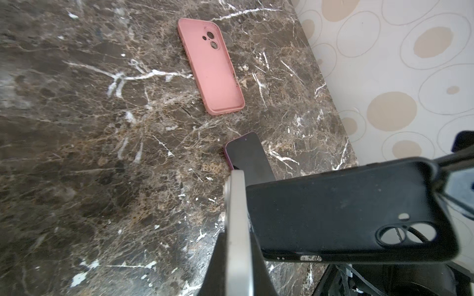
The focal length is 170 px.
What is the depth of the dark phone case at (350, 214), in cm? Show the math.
Actual size: about 7.5 cm
Edge pixels: (344, 169), (358, 261)
Apparent size = sqrt((358 - 344)^2 + (261 - 169)^2) = 93 px
Distance = focal length * actual size / apparent size = 170 * 7.5 / 93 = 13.7 cm
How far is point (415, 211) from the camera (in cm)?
11.7
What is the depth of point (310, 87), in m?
0.440
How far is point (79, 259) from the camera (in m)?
0.145
